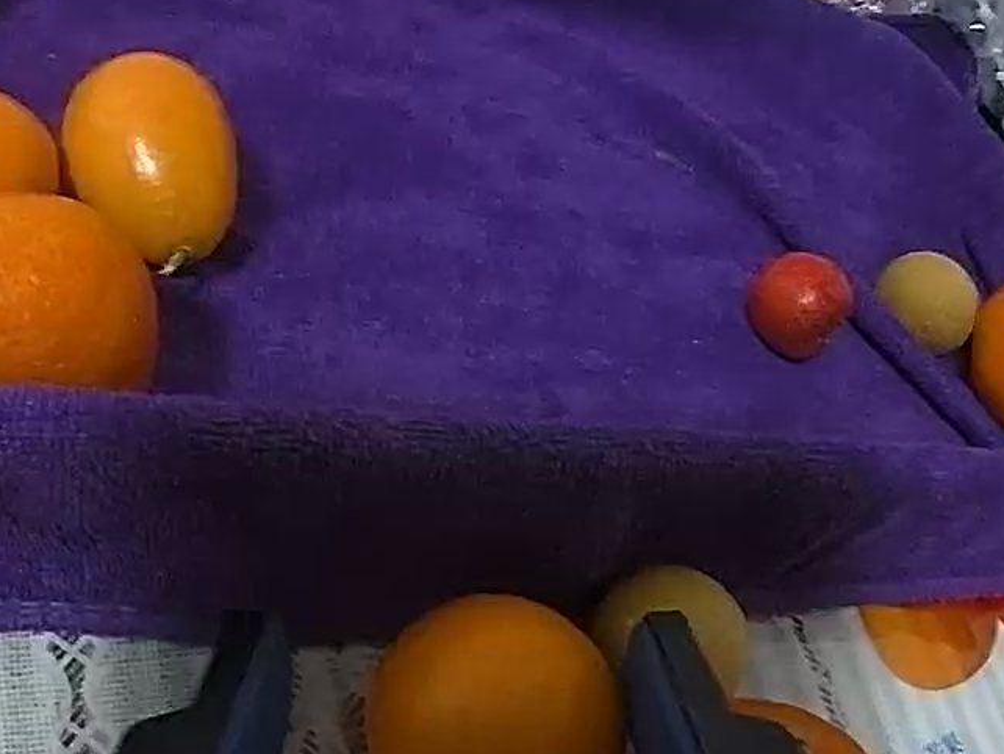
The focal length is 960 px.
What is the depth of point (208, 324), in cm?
16.3
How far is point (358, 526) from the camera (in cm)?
12.2
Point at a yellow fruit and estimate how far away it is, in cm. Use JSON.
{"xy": [146, 127], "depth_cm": 15.2}
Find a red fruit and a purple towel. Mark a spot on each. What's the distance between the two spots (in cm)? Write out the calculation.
Red fruit: at (798, 298), depth ≈ 20.0 cm
Purple towel: at (468, 354), depth ≈ 17.9 cm
Offset across the image ≈ 7.3 cm
Depth offset = 20.0 − 17.9 = 2.1 cm
Straight-line distance = √(offset across the image² + depth offset²) = √(7.3² + 2.1²) = 7.6 cm
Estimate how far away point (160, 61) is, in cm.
16.1
